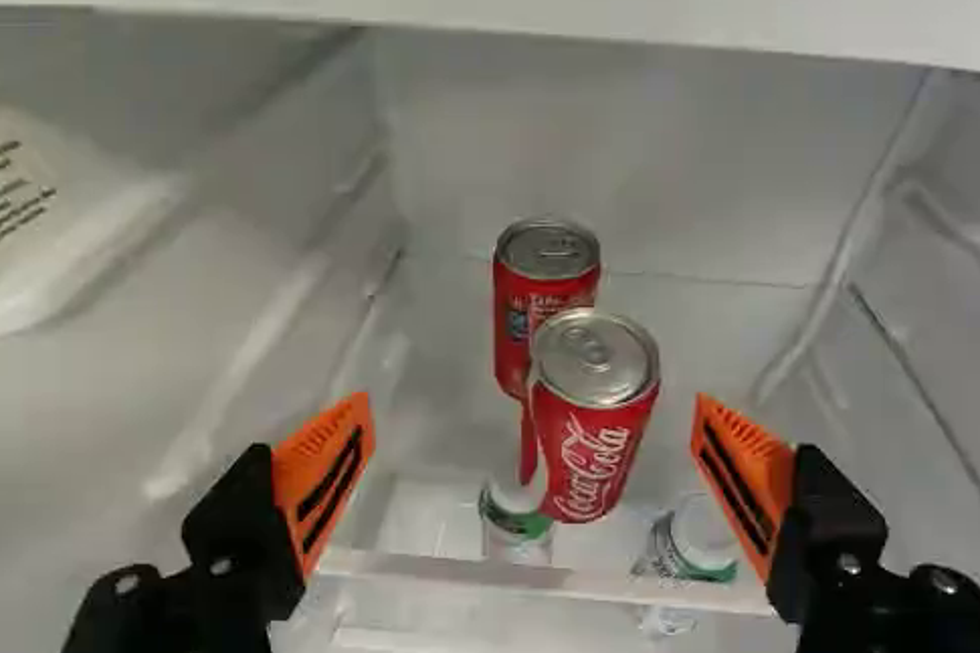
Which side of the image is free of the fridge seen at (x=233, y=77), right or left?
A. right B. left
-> A.
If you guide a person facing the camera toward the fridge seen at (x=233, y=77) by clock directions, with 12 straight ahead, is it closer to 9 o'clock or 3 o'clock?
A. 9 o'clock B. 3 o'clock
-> B.
